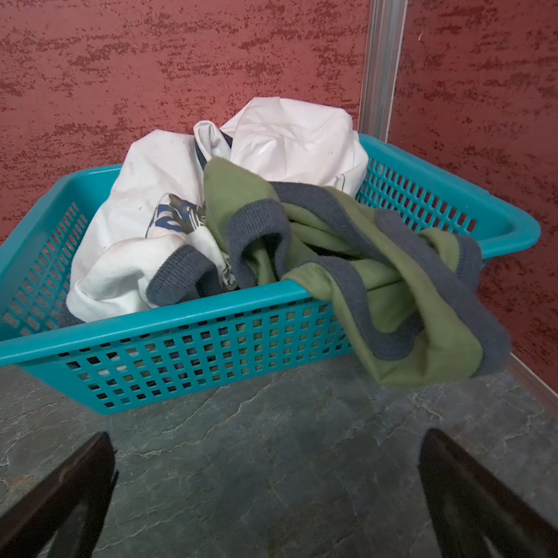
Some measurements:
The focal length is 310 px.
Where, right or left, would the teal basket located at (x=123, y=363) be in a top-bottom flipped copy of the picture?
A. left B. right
A
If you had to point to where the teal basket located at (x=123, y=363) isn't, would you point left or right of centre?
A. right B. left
A
